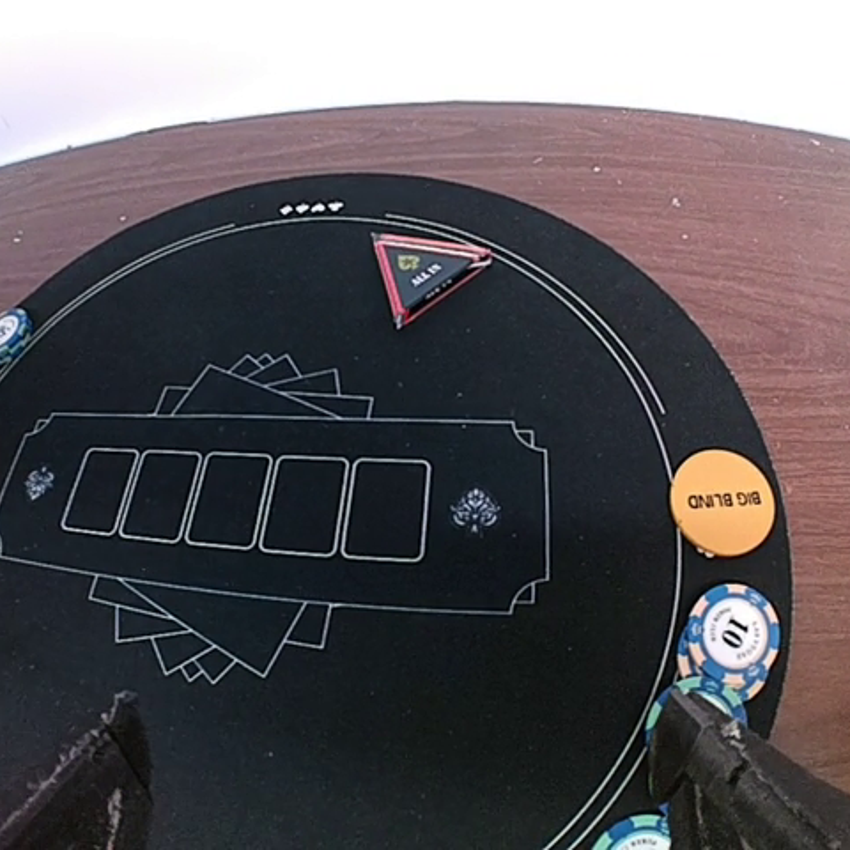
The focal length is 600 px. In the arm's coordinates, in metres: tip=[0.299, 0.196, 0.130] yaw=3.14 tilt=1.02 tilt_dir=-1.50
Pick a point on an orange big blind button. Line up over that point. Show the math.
Orange big blind button: pixel (725, 509)
Spot straight below the gripper: (446, 764)
Gap right in the image ≈ 0.122 m
Gap up in the image ≈ 0.088 m
Image right, in the arm's axes = (cos(yaw), sin(yaw)) = (cos(3.14), sin(3.14)) = (-1.000, 0.002)
Image up, in the arm's axes = (-sin(yaw), cos(yaw)) = (-0.002, -1.000)
Move = gap right × image right + gap up × image up = 0.122 × (-1.000, 0.002) + 0.088 × (-0.002, -1.000) = (-0.122, -0.088) m
Goal = tip + move = (0.299, 0.196) + (-0.122, -0.088) = (0.177, 0.108) m
Distance to move = √((-0.122)² + (-0.088)²) = 0.150 m
Lined up already (within 0.02 m)? 0.150 ≥ 0.02, so no
